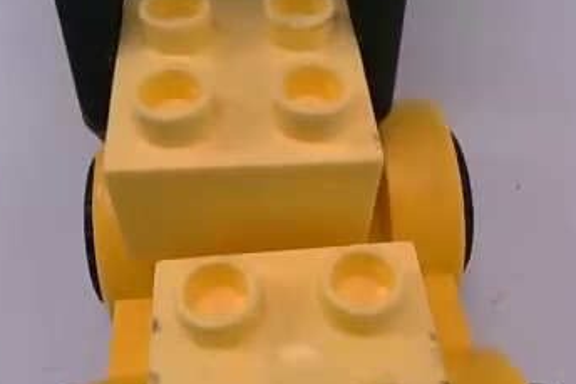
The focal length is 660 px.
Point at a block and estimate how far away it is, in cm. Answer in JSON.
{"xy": [241, 146], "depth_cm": 8.0}
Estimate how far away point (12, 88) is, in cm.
16.0
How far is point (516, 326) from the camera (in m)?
0.118
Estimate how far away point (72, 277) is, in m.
0.126
